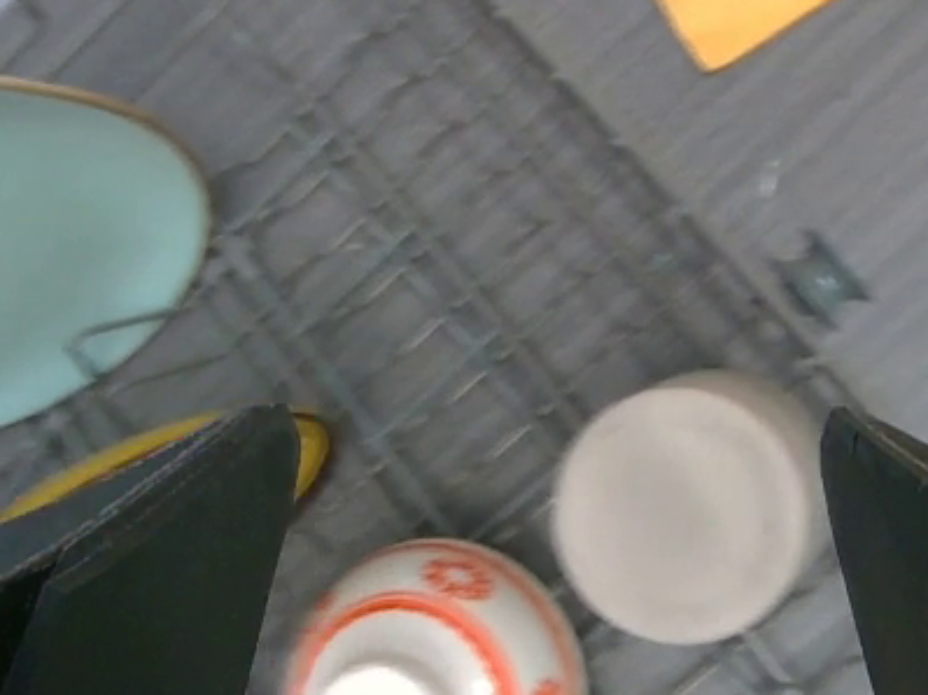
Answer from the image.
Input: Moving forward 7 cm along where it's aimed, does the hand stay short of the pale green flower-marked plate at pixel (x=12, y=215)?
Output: yes
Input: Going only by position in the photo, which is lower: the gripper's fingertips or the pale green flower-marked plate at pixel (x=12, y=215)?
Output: the gripper's fingertips
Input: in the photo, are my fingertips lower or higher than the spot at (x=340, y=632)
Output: higher
